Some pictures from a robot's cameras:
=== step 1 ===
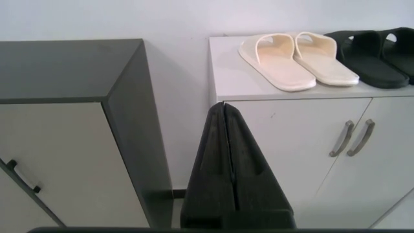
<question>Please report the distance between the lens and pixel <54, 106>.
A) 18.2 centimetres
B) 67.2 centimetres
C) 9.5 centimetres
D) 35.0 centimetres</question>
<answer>D</answer>
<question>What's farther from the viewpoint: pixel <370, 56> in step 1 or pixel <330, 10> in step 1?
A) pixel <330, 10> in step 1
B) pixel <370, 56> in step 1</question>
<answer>A</answer>
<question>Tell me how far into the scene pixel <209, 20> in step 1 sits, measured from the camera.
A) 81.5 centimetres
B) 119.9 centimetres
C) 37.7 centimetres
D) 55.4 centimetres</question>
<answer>D</answer>
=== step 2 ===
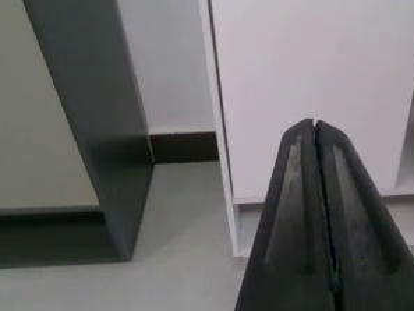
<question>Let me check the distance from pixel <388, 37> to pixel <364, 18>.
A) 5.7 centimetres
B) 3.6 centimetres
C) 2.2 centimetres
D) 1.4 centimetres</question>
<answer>B</answer>
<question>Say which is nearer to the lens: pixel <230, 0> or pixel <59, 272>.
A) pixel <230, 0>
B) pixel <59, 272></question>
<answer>A</answer>
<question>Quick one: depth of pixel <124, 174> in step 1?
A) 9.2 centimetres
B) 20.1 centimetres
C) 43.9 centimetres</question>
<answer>C</answer>
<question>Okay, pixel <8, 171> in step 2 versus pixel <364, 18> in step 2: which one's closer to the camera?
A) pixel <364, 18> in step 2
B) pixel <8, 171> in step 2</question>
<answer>A</answer>
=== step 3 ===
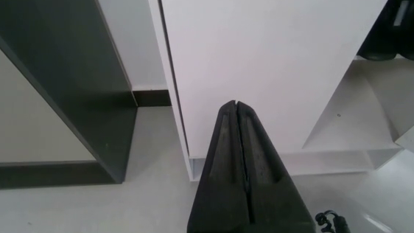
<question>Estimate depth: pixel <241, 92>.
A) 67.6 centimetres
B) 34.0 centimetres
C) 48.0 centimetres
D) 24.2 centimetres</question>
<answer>B</answer>
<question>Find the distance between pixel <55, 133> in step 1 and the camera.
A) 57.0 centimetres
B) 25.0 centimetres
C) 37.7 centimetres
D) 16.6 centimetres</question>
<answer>C</answer>
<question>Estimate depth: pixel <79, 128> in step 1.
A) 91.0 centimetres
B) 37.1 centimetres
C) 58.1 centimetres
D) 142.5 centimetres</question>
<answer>B</answer>
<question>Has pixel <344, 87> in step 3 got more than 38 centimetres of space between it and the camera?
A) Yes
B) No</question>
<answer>A</answer>
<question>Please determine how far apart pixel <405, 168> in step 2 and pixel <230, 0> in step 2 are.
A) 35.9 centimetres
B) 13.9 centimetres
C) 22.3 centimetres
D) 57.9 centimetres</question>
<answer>A</answer>
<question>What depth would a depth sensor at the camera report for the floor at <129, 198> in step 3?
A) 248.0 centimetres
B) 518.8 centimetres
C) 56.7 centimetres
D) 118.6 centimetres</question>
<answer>C</answer>
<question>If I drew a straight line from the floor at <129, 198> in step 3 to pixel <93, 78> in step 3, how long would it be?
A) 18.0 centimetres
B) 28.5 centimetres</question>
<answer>B</answer>
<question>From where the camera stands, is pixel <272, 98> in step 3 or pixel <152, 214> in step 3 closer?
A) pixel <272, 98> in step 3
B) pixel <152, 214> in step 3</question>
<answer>A</answer>
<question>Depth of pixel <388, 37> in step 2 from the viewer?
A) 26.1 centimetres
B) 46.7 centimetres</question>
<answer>B</answer>
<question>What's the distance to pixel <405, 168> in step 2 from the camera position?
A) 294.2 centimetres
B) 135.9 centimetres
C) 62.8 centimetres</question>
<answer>C</answer>
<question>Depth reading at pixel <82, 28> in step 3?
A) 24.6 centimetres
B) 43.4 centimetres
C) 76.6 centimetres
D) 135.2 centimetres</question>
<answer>B</answer>
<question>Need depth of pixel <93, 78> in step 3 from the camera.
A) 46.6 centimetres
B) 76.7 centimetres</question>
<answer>A</answer>
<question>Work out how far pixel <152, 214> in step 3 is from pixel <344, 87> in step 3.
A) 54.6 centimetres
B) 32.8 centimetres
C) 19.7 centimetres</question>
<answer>A</answer>
